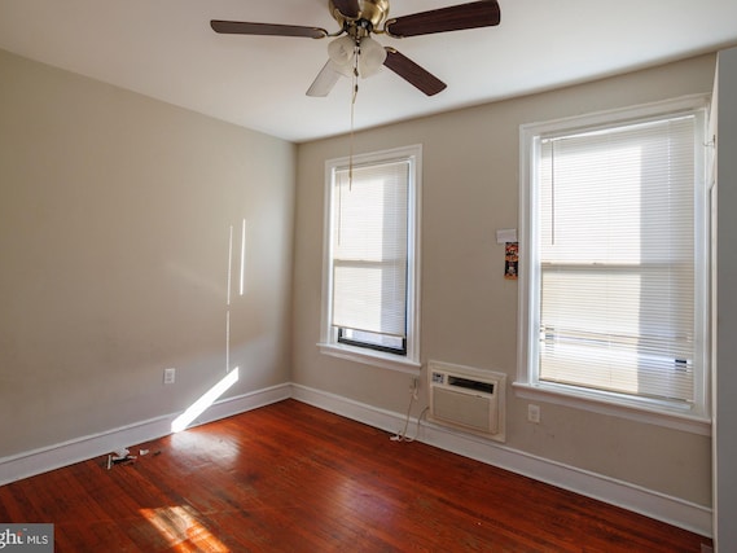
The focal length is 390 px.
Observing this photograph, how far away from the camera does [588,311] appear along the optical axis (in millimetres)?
2525

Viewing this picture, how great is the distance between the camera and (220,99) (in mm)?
3043

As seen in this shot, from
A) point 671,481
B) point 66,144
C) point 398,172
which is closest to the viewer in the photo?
point 671,481

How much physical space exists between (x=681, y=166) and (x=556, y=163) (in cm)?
69

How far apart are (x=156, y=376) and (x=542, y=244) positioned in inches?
122

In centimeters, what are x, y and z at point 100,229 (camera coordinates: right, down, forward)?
(-191, -33, 286)

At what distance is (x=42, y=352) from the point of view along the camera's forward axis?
2632 millimetres

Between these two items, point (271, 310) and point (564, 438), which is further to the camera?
point (271, 310)

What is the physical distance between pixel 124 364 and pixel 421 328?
2286mm

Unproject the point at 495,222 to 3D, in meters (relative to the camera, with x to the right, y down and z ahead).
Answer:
(0.92, -0.40, 2.84)

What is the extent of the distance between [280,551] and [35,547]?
46.8 inches

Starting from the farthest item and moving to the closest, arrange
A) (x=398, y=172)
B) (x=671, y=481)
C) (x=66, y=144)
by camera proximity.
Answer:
(x=398, y=172) → (x=66, y=144) → (x=671, y=481)

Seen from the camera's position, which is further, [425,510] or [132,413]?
[132,413]

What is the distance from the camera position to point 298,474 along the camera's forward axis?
105 inches

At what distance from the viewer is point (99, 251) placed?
285cm

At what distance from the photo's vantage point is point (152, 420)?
3159 millimetres

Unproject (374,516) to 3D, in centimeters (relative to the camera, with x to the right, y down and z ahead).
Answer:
(4, 136, 223)

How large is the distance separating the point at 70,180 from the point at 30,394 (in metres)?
1.42

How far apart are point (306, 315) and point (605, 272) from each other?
274 cm

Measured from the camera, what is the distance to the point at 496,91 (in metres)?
2.69

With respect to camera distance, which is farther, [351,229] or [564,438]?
[351,229]

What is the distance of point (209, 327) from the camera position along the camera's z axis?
11.5ft

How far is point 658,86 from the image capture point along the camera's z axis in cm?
227
